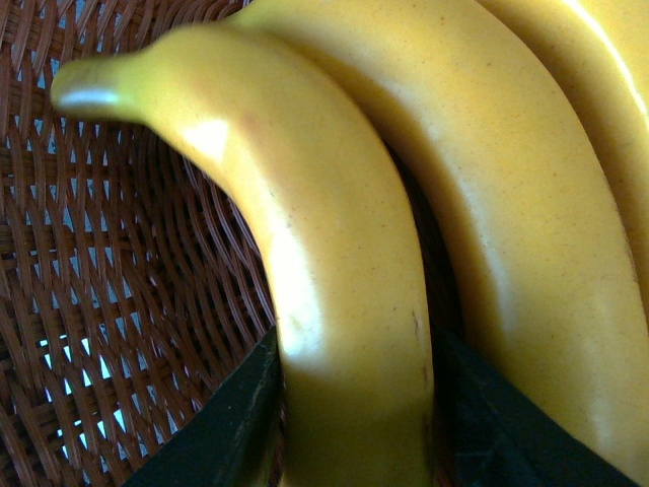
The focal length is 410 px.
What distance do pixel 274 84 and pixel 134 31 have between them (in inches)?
3.55

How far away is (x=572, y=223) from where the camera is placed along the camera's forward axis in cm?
8.0

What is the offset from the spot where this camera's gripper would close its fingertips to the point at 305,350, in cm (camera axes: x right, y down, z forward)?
(-1.2, -0.3, -2.2)

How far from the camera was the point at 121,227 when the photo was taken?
0.139 m

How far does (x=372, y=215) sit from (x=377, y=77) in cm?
3.4

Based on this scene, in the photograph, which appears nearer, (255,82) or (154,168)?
(255,82)

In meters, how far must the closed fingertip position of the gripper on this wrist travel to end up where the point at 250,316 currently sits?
0.045

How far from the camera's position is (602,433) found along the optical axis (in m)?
0.079

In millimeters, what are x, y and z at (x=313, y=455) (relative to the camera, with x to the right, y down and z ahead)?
(-2, 41, 80)

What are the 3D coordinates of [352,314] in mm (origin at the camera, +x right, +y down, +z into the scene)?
(5, 12, 75)

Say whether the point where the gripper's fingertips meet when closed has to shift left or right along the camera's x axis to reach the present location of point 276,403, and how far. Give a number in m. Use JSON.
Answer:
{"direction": "left", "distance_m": 0.018}

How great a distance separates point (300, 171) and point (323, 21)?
0.136ft

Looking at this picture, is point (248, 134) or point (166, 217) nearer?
point (248, 134)

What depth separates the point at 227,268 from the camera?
0.137 metres

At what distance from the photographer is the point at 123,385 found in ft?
0.391

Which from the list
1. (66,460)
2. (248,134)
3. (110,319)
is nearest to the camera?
(248,134)

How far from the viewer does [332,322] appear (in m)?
0.076

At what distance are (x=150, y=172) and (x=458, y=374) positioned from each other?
0.120 m

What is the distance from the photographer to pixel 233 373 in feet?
0.254

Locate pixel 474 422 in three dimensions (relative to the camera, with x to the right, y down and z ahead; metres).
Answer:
(0.028, 0.033, 0.076)

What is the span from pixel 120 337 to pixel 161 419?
0.028 meters

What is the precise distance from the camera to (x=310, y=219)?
0.252 feet

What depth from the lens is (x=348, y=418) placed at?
76 mm

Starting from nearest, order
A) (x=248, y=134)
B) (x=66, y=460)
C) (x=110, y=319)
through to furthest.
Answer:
(x=248, y=134) < (x=66, y=460) < (x=110, y=319)

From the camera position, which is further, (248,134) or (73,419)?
(73,419)

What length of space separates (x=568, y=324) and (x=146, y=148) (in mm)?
137

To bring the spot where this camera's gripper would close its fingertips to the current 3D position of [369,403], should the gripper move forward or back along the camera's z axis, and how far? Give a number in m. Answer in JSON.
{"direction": "back", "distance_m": 0.025}
